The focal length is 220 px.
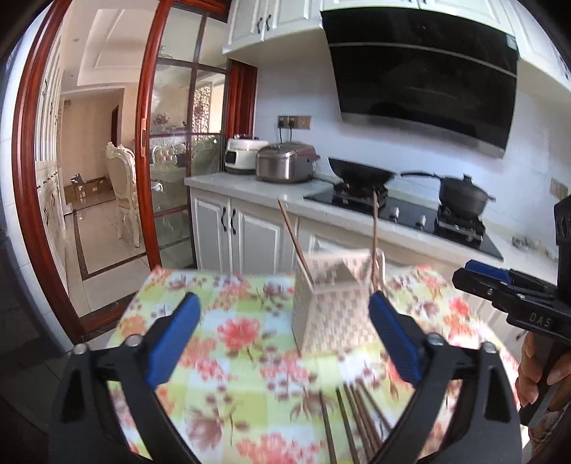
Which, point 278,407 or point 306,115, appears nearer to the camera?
point 278,407

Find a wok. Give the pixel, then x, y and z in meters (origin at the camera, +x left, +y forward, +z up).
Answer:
(360, 173), at (-0.296, 0.800, 0.238)

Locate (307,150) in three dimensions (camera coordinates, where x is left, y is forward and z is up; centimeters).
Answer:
(-12.0, 108.8, 43.7)

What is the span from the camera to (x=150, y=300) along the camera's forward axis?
0.385m

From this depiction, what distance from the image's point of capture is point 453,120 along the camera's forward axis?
672 millimetres

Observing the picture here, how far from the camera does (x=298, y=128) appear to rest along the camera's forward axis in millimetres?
1304

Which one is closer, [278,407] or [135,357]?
[135,357]

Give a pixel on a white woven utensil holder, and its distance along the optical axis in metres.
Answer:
(332, 303), 0.263 metres

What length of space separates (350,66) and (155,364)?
3.793ft

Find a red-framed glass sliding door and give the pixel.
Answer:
[171,143]

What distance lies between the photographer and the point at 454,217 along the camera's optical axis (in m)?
0.644

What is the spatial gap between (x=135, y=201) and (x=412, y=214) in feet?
7.450

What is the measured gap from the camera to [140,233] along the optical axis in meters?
2.007

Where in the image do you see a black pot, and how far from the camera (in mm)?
(462, 196), 597 mm

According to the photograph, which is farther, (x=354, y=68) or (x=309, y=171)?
(x=309, y=171)

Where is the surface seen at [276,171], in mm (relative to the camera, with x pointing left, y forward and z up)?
(39, 1057, 310)

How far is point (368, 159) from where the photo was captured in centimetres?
111.4

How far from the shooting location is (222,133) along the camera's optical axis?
1461 mm

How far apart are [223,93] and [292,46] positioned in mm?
656

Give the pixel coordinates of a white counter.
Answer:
(250, 186)

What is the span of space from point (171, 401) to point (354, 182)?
2.980 feet

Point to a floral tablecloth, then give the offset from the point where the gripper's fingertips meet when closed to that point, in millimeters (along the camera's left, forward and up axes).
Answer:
[232,339], offset (87, 201, -140)

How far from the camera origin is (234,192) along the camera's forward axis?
964 mm
